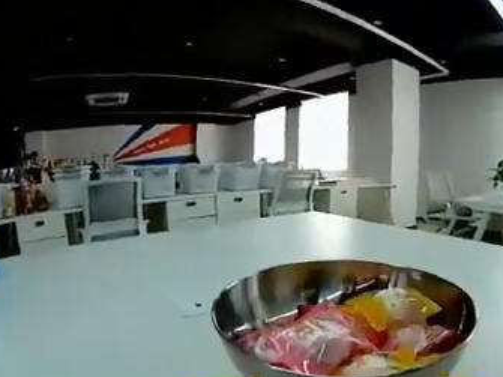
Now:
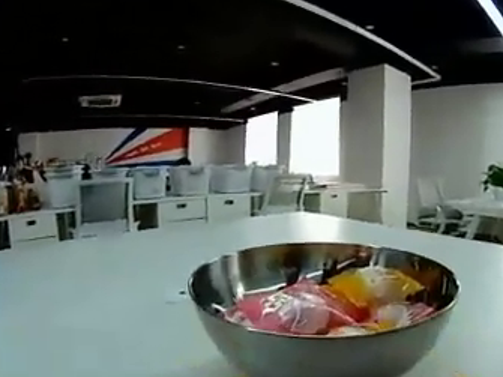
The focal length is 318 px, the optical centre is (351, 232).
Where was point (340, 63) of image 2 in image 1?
[347, 58]
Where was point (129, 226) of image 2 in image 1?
[139, 225]
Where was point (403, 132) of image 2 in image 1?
[412, 128]
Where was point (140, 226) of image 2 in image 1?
[149, 226]
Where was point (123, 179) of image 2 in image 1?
[132, 178]
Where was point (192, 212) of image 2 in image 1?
[202, 210]
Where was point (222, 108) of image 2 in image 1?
[231, 104]
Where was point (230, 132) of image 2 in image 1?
[238, 127]
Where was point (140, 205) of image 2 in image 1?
[149, 203]
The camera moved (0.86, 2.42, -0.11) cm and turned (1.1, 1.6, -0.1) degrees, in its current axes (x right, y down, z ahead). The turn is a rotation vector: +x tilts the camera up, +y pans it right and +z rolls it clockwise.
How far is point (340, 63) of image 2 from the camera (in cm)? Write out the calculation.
Match in image 1: (347, 58)
Lens distortion: too large to triangulate
Depth ~ 443.4 cm
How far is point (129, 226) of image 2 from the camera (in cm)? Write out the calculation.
Match in image 1: (139, 225)
Lens distortion: too large to triangulate
Depth ~ 178.5 cm
